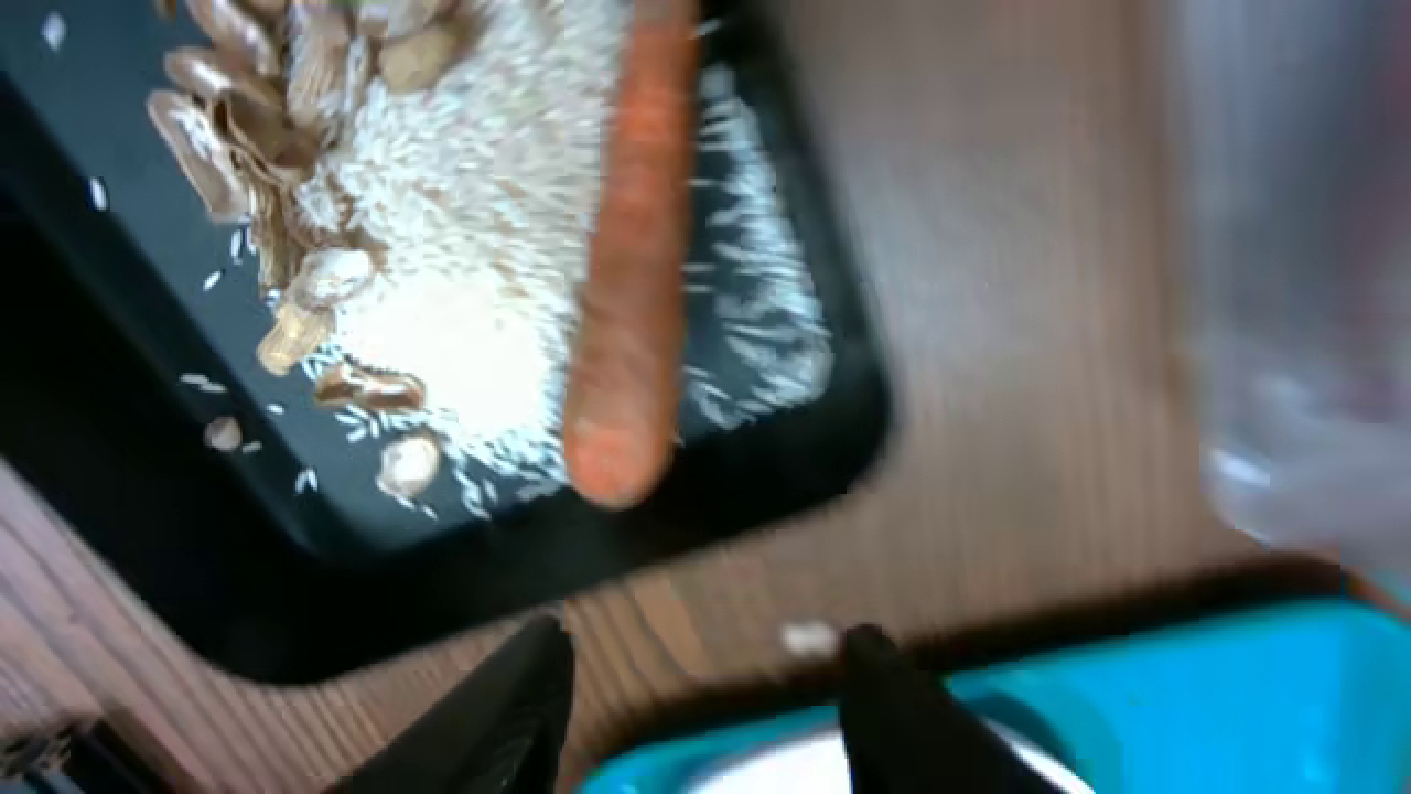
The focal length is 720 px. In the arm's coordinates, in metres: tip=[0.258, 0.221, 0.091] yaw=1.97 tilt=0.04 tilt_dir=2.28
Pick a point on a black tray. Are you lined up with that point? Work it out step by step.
Black tray: pixel (133, 508)
Going straight down, the gripper lands at: (690, 378)
Gap right in the image ≈ -0.137 m
Gap up in the image ≈ -0.029 m
Image right, in the arm's axes = (cos(yaw), sin(yaw)) = (cos(1.97), sin(1.97)) = (-0.389, 0.921)
Image up, in the arm's axes = (-sin(yaw), cos(yaw)) = (-0.921, -0.389)
Move = gap right × image right + gap up × image up = -0.137 × (-0.389, 0.921) + (-0.029) × (-0.921, -0.389) = (0.080, -0.115) m
Target = tip + move = (0.258, 0.221) + (0.080, -0.115) = (0.338, 0.106) m
Distance to move = √(0.080² + (-0.115)²) = 0.140 m
Lined up (within 0.02 m)? 0.140 ≥ 0.02, so no
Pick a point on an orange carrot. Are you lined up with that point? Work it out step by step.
Orange carrot: pixel (629, 290)
Going straight down, the gripper lands at: (690, 378)
Gap right in the image ≈ -0.014 m
Gap up in the image ≈ 0.023 m
Image right, in the arm's axes = (cos(yaw), sin(yaw)) = (cos(1.97), sin(1.97)) = (-0.389, 0.921)
Image up, in the arm's axes = (-sin(yaw), cos(yaw)) = (-0.921, -0.389)
Move = gap right × image right + gap up × image up = -0.014 × (-0.389, 0.921) + 0.023 × (-0.921, -0.389) = (-0.016, -0.022) m
Target = tip + move = (0.258, 0.221) + (-0.016, -0.022) = (0.242, 0.199) m
Distance to move = √((-0.016)² + (-0.022)²) = 0.027 m
Lined up (within 0.02 m)? 0.027 ≥ 0.02, so no
